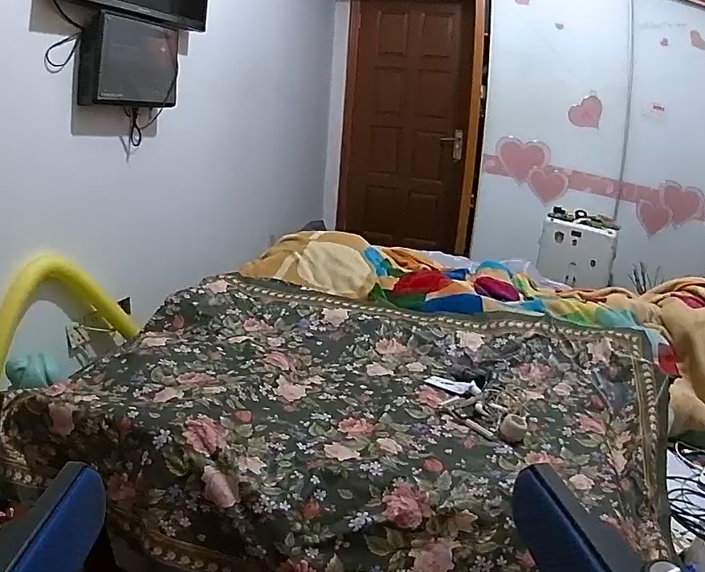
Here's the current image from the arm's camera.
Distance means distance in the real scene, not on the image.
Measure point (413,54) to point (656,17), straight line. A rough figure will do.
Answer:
1.5 m
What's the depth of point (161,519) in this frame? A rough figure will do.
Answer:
0.5 m
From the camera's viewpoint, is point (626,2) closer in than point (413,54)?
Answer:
yes
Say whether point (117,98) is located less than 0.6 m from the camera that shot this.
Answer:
no
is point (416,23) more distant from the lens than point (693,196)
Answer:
yes
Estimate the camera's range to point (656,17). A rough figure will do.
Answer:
1.9 m
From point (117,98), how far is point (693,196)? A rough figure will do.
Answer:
2.6 m
